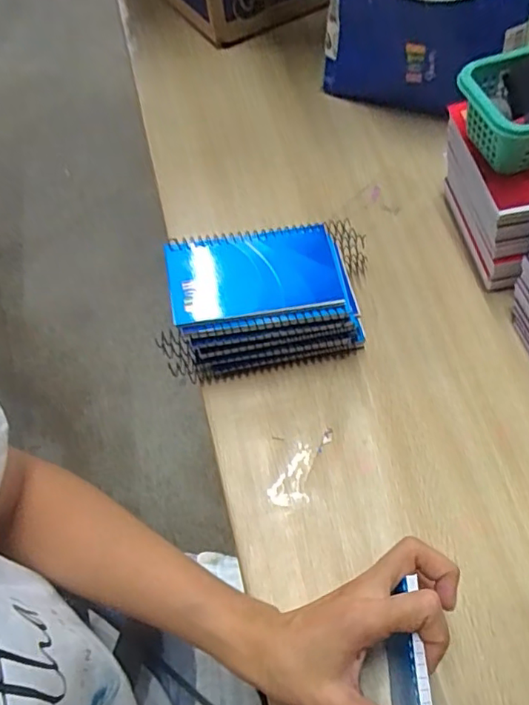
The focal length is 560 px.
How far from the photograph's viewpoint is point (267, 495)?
0.416 m

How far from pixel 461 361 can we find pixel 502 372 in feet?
0.120

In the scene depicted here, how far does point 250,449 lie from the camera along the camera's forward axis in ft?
1.439

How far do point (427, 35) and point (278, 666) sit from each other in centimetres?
57.8

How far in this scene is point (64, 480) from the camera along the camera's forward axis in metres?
0.394

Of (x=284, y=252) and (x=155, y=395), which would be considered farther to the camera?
(x=155, y=395)

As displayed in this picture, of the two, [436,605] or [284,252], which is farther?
[284,252]

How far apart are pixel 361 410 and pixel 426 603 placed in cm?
19.8

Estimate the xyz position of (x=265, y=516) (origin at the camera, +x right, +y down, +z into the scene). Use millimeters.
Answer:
(4, 128, 406)

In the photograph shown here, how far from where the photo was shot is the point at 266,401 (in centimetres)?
46.9

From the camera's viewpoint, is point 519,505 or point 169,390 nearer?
point 519,505

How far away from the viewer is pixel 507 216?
17.81 inches

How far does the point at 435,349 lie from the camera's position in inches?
19.43

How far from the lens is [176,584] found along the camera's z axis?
344 millimetres

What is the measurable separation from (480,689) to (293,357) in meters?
0.292

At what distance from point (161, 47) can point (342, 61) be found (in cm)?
25.3

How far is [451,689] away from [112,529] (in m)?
0.251

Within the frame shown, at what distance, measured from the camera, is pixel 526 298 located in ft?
1.545

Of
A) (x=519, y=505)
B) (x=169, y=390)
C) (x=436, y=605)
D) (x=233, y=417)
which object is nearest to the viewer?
(x=436, y=605)

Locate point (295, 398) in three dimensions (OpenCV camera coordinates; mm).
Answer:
(30, 45, 466)

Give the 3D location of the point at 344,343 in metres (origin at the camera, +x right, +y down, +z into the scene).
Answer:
(0.072, 0.000, 0.480)

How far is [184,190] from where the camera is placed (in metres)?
0.726

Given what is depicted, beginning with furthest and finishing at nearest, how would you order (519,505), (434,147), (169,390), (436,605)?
(169,390), (434,147), (519,505), (436,605)
